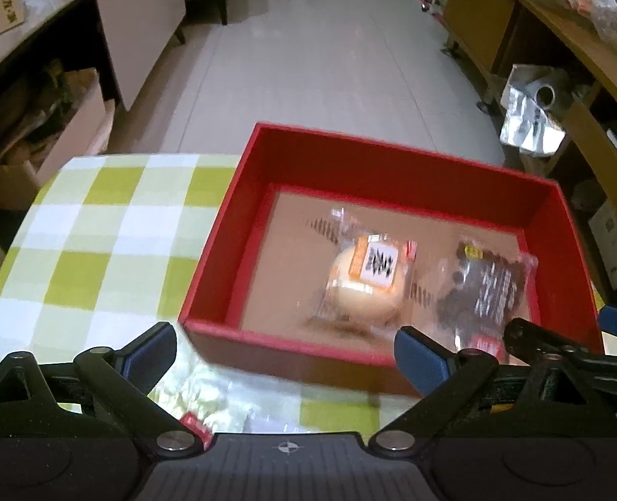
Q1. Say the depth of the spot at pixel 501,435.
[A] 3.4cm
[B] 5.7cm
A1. B

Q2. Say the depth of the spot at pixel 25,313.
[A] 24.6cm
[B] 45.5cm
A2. A

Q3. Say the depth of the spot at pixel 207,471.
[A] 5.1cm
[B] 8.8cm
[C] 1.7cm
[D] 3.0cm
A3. A

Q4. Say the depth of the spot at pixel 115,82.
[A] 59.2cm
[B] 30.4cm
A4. A

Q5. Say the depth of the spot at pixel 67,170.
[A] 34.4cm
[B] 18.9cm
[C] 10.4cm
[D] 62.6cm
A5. A

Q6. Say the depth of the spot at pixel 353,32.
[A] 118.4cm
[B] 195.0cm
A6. A

